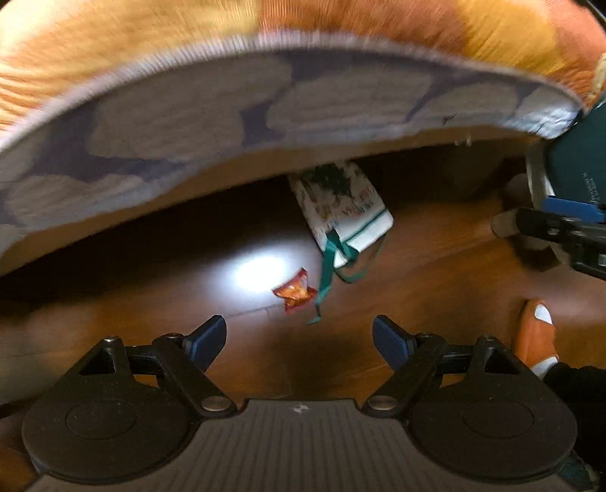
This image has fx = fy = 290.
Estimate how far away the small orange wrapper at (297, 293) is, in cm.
43.0
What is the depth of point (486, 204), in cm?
47.1
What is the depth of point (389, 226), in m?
0.412
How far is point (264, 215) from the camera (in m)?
0.449
